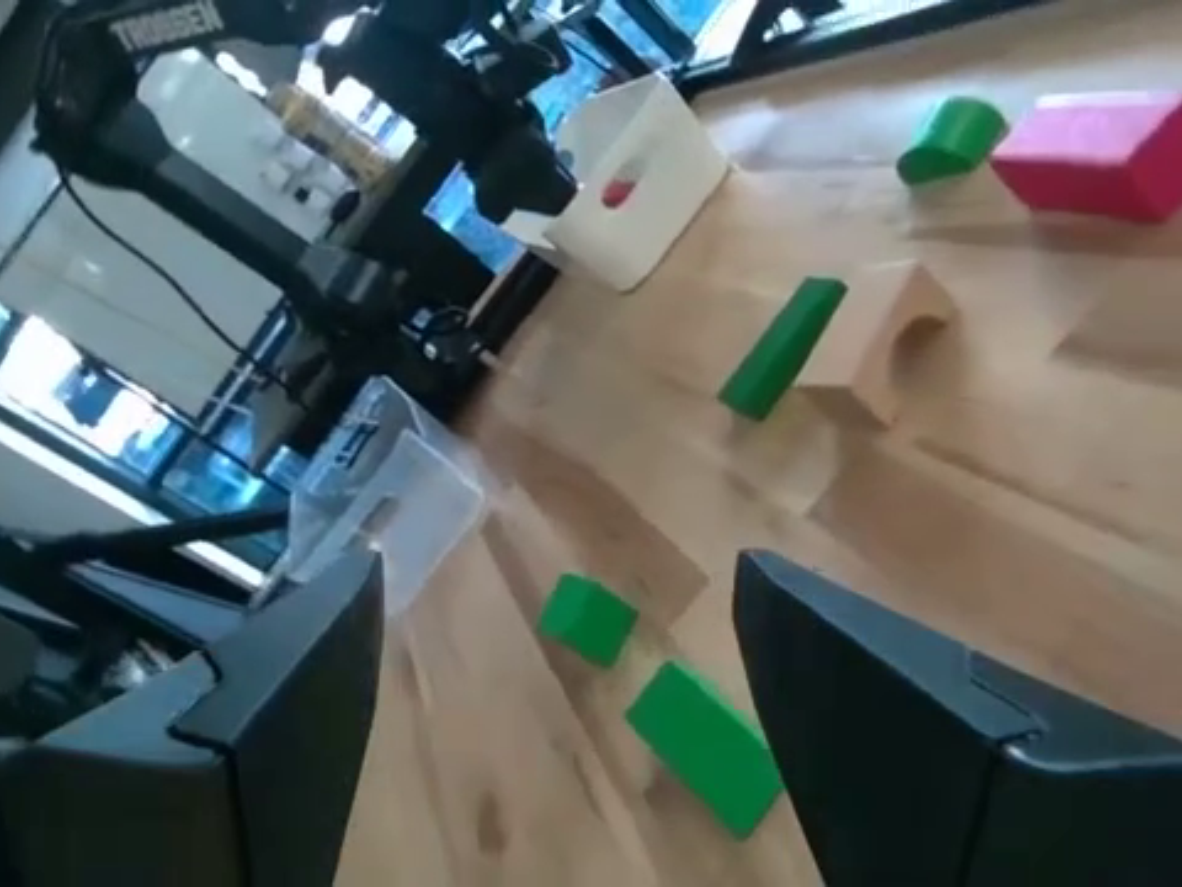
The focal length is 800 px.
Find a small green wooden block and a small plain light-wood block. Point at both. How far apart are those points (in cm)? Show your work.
Small green wooden block: at (589, 619), depth ≈ 36.1 cm
Small plain light-wood block: at (897, 296), depth ≈ 31.0 cm
Gap in the image plane ≈ 17.8 cm
Depth gap = 36.1 − 31.0 = 5.1 cm
Straight-line distance = √(gap in the image plane² + depth gap²) = √(17.8² + 5.1²) = 18.5 cm
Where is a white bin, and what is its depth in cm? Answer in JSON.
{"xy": [634, 136], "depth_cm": 54.9}
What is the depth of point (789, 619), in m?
0.089
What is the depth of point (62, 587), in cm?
73.7
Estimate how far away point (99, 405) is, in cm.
344.9
